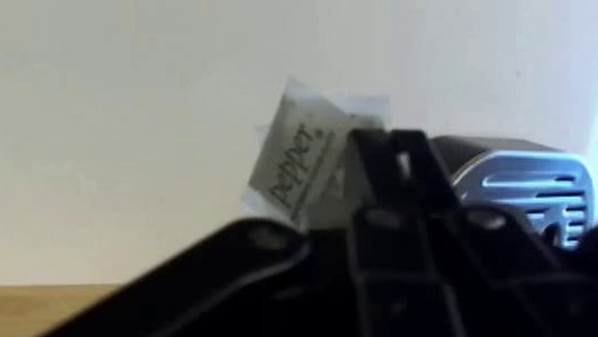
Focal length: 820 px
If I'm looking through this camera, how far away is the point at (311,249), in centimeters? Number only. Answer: 12.7
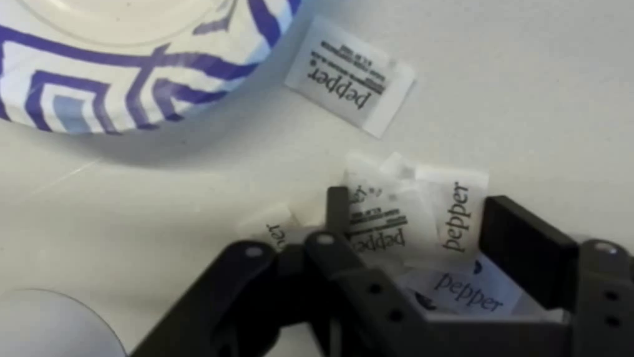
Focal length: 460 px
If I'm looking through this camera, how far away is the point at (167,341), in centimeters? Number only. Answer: 8.8
